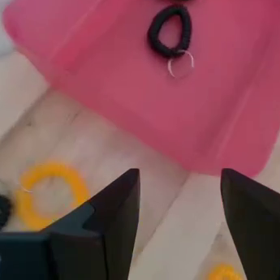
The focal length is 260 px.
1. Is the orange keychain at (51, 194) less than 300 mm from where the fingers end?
yes
